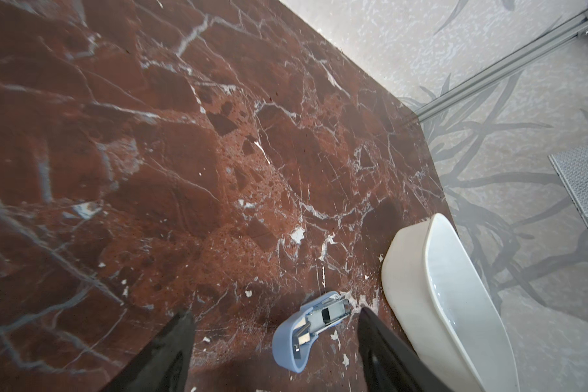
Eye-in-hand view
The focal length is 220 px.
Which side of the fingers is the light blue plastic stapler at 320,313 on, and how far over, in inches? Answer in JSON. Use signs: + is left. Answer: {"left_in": -1.7}
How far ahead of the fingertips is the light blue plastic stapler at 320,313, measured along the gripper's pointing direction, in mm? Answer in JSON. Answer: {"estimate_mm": 71}
